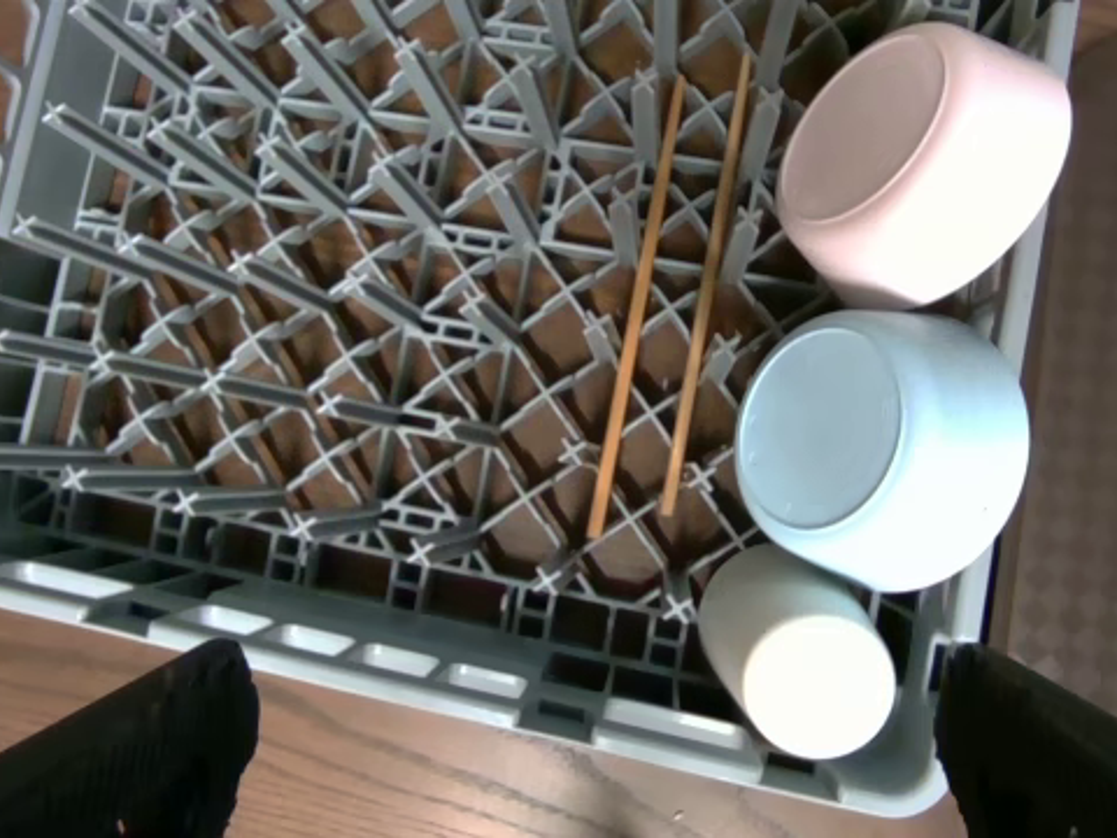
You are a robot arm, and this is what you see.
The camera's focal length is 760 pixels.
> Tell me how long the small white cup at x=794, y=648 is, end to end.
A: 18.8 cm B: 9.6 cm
B: 9.6 cm
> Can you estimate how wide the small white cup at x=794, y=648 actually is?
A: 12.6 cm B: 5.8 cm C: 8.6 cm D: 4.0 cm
B: 5.8 cm
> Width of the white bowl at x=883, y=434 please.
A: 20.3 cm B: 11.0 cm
B: 11.0 cm
